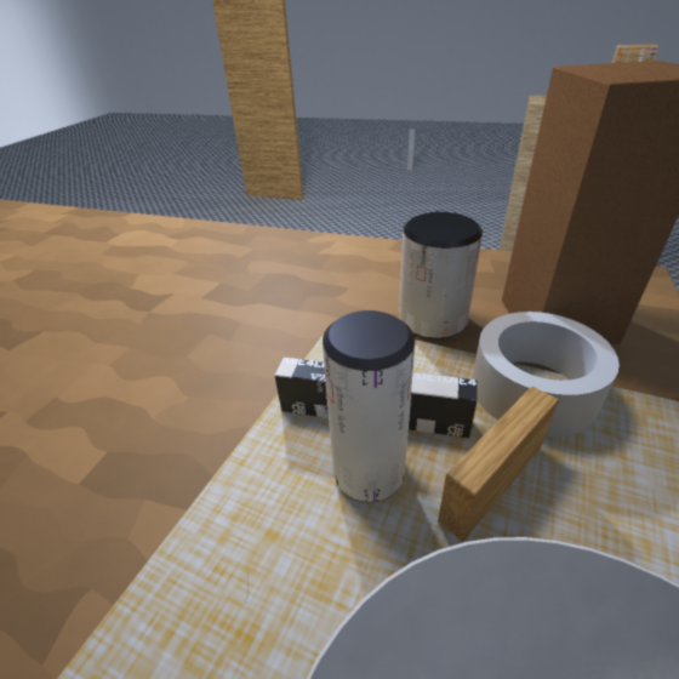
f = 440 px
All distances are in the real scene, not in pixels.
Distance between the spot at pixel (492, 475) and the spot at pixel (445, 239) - 0.212 meters
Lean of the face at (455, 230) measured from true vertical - 90 degrees
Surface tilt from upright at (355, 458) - 0 degrees
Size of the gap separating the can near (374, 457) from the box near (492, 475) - 0.033 meters
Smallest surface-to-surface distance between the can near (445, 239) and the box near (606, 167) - 0.048 meters
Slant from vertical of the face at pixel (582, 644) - 31 degrees
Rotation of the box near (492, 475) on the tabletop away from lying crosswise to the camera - 44 degrees
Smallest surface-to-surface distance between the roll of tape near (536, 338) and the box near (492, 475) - 0.005 meters
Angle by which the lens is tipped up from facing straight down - 52 degrees
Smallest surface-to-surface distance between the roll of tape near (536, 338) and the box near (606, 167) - 0.005 meters
